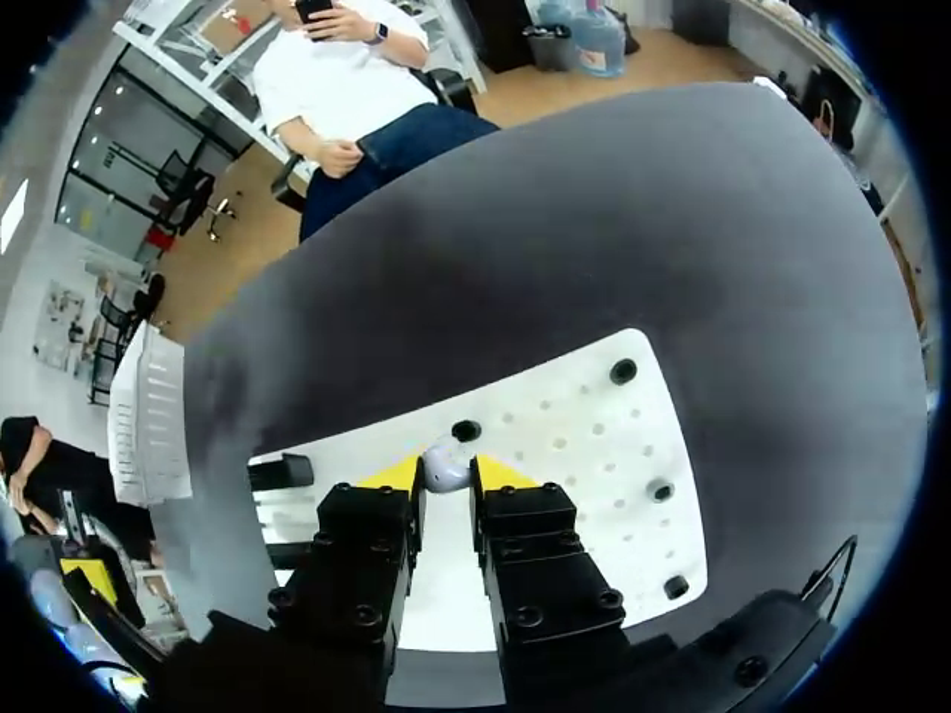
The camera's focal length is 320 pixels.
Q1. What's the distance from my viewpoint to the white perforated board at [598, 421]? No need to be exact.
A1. 0.14 m

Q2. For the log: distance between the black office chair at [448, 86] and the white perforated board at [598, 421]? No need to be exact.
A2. 0.77 m

